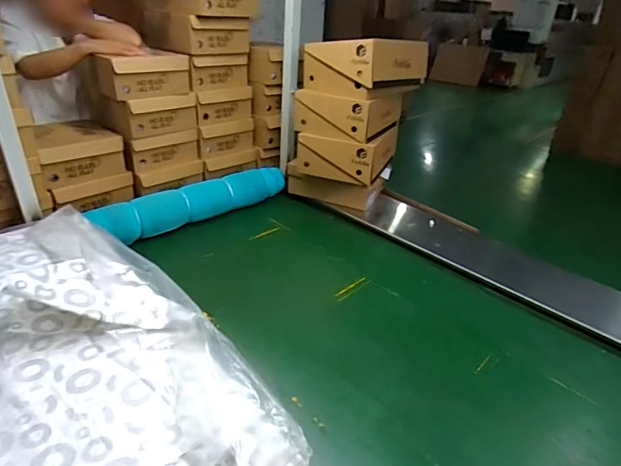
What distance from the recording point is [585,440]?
0.746m

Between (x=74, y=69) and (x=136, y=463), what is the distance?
130.0 centimetres

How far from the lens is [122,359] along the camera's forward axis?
25.93 inches

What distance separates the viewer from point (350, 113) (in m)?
1.305

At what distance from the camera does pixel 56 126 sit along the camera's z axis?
1.275 meters

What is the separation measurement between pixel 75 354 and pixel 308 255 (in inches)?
31.14

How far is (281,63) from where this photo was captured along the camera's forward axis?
1520mm

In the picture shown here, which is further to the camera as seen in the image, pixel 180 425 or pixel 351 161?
pixel 351 161

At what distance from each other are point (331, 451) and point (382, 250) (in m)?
0.709

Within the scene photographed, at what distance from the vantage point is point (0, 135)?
947mm

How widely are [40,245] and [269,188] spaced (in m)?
0.787

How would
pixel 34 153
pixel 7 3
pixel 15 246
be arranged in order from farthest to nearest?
pixel 7 3 → pixel 34 153 → pixel 15 246

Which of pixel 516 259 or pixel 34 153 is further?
pixel 516 259

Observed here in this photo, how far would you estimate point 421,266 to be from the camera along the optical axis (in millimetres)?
1245

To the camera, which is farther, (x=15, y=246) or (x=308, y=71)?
(x=308, y=71)

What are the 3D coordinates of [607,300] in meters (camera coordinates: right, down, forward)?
(0.899, 0.203, 1.245)

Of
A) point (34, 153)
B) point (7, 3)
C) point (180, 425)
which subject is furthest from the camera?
point (7, 3)

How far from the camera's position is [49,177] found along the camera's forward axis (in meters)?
1.170

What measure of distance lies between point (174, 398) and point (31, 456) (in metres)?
0.177

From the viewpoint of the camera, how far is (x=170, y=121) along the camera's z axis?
1.356 m

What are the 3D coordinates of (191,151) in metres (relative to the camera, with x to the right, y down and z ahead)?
(-0.420, -0.287, 1.450)

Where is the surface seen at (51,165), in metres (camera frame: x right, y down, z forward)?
(-0.736, -0.190, 1.167)

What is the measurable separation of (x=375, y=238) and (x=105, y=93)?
3.208 feet
